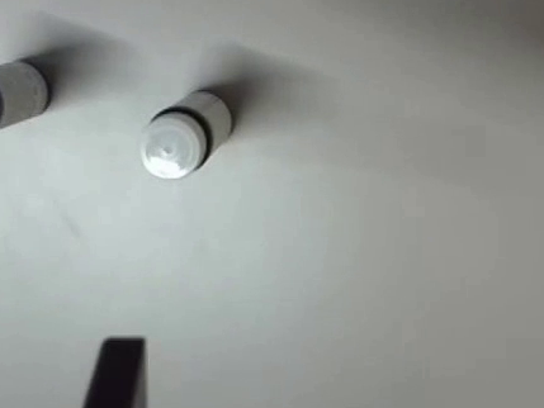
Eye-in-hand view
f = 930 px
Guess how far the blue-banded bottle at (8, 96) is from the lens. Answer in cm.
34.0

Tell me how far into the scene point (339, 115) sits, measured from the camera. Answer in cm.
38.3

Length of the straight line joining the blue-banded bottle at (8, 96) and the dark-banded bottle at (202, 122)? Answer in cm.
7.4

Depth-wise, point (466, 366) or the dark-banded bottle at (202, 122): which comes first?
dark-banded bottle at (202, 122)

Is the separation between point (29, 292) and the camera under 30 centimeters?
nope

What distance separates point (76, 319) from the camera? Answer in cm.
41.1

